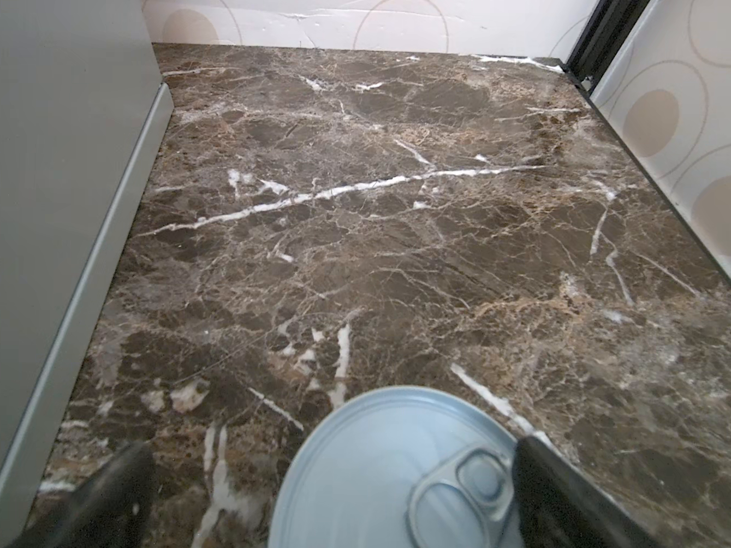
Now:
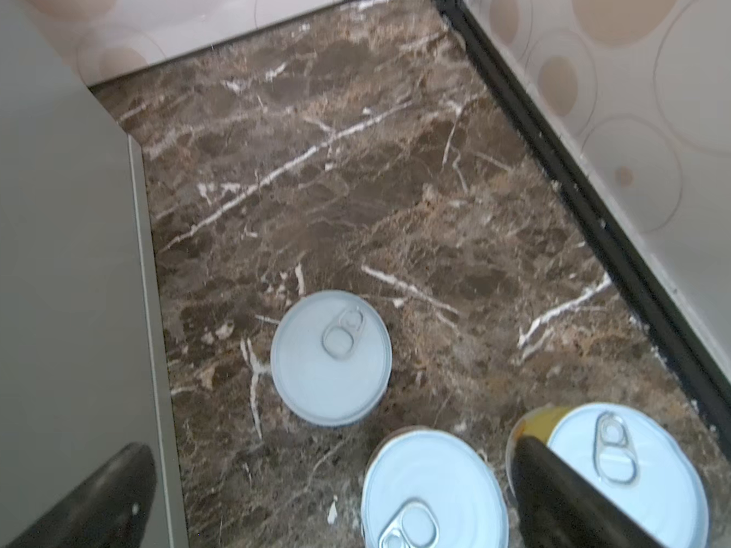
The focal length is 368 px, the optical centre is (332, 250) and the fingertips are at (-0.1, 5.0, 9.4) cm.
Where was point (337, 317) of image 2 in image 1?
[450, 463]
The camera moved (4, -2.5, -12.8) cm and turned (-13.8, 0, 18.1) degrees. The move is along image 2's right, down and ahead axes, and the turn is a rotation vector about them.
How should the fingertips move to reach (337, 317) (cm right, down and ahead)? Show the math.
In image 1: (450, 463)
Lens distortion: small
Without the rotation = (450, 463) rotated by (13.8, 0, -18.1) degrees = (482, 317)
Disparity in x = 482 - 337 = 145 px
Pixels from centre = 482 - 332 = 150 px
Depth = (focal length * move right - pixels from centre * move ahead) / disparity = (368 * 4 - 150 * (-12.8)) / 145 = (1472 - (-1920)) / 145 = 3392 / 145 = 23.4 cm
Right of the camera ~ 0.3 cm
Down from the camera ~ 4.0 cm
From the fingertips = (right, down, depth) - fingertips = (0.3, 4.0, 23.4) - (-0.1, 5.0, 9.4) = (0.4, -1.0, 14.0) cm
If I closed now, would that point be between the fingertips? no
